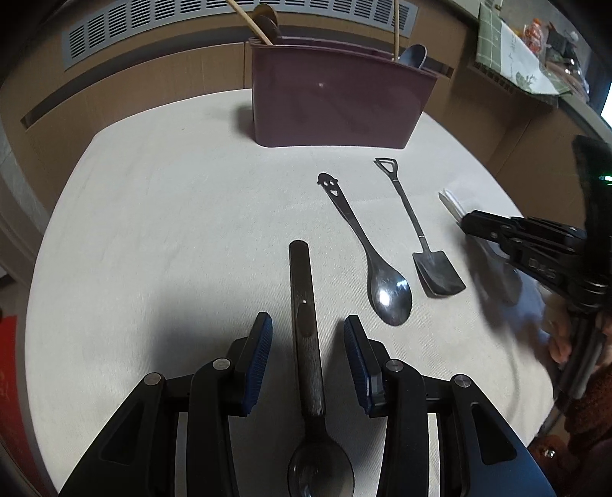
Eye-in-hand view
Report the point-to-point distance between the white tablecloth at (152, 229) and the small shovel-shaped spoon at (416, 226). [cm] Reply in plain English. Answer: That's roughly 21.0 cm.
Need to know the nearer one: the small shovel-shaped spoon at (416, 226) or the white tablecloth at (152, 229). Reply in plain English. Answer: It's the white tablecloth.
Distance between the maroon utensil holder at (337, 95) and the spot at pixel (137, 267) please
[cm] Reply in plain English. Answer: 21.4 cm or so.
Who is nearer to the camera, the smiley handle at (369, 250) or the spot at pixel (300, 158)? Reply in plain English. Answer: The smiley handle at (369, 250), I think.
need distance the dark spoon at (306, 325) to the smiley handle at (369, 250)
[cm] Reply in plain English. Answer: They're about 7.0 cm apart.
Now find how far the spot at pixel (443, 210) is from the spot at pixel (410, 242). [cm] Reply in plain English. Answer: Estimated: 6.8 cm.
